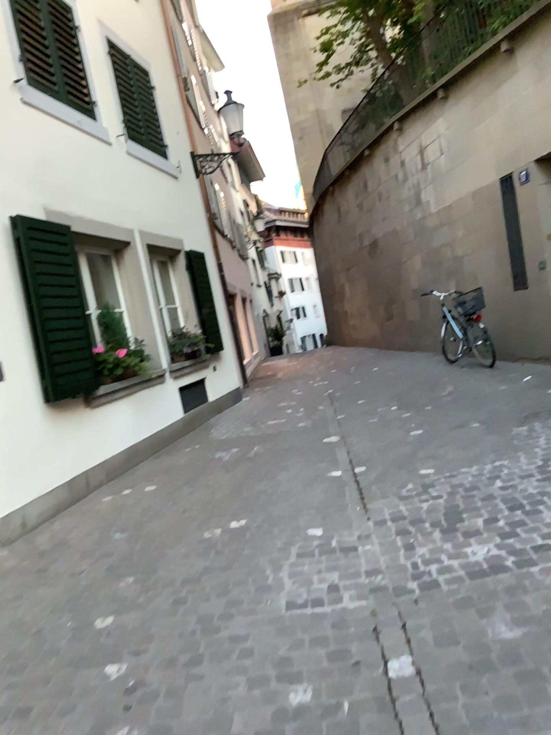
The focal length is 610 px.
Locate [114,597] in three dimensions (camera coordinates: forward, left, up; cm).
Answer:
(315, 82, -122)

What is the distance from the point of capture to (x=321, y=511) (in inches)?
157

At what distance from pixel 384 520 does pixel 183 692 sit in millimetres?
1735

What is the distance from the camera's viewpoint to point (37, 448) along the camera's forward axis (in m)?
4.74

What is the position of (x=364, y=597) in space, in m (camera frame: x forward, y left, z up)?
(2.76, -0.41, -1.07)

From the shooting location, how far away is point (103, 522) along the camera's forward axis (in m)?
4.38

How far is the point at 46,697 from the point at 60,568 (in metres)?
1.35

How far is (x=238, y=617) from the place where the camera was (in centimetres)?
275

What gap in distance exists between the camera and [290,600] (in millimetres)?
2846

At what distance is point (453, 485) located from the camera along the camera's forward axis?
394 cm

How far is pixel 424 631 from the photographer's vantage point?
239cm

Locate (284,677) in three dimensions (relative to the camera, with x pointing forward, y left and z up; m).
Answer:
(2.24, -0.04, -1.17)

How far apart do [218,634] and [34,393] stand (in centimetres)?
291

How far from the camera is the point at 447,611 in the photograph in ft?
8.20

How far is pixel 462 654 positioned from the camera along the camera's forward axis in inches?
86.1
